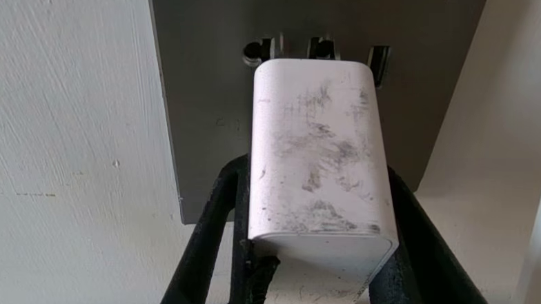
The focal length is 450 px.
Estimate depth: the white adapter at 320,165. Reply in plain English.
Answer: The camera is 0.098 m from the white adapter at 320,165.
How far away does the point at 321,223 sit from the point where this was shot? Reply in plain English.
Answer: Close to 0.090 m.
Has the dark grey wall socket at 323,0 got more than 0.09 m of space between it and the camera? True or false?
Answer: true
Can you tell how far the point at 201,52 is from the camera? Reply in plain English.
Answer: 0.124 m, roughly.
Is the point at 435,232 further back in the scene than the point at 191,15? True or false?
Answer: false
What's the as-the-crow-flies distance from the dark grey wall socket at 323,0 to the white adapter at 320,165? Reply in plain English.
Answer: The distance is about 0.047 m.
